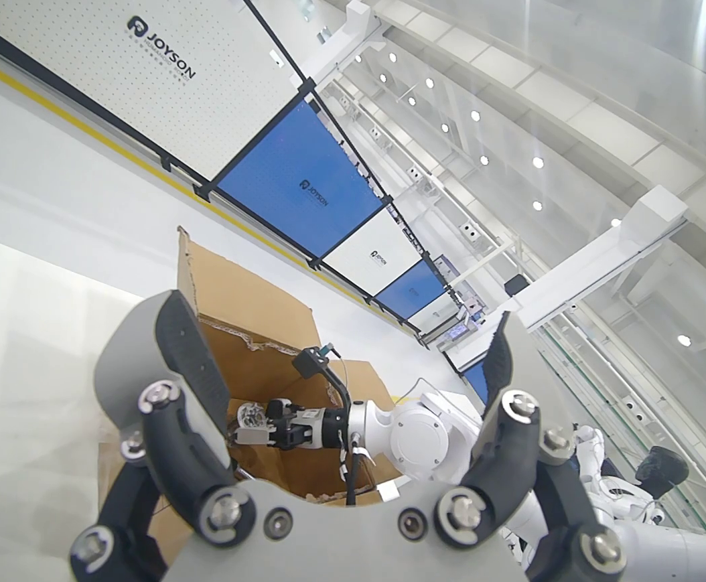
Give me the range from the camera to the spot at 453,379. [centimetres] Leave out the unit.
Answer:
626.8
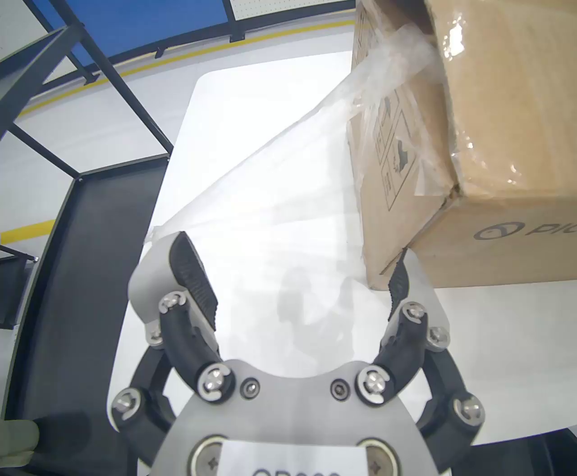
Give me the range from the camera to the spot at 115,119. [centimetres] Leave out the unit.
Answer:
142.9
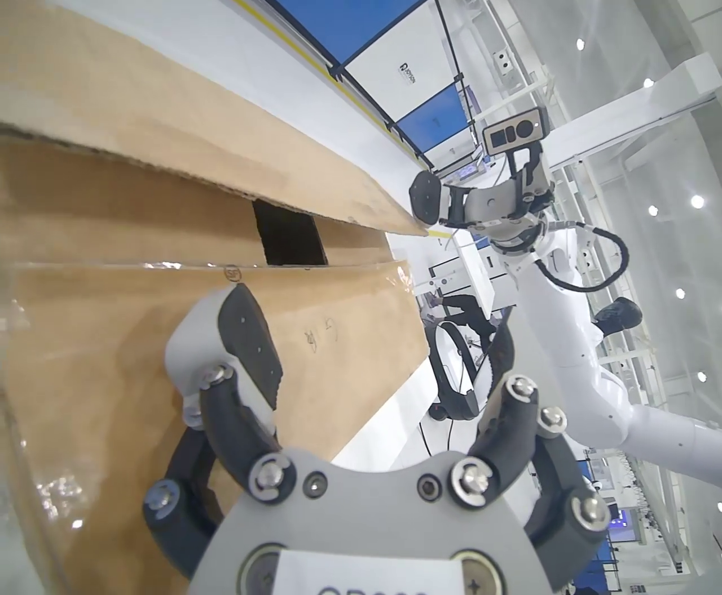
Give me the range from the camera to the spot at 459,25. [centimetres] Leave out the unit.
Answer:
549.2
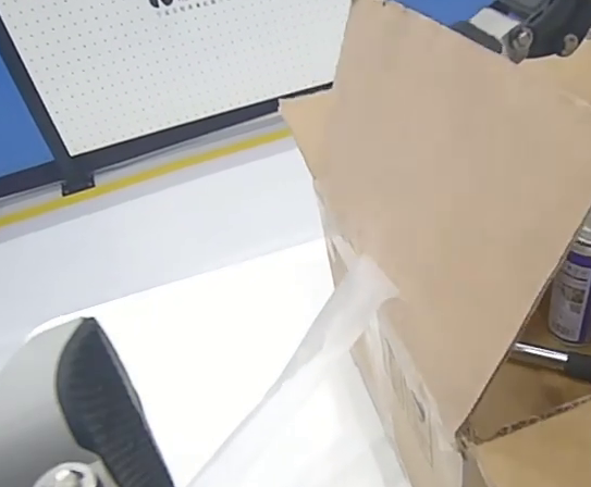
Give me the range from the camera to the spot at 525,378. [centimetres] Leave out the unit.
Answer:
37.5
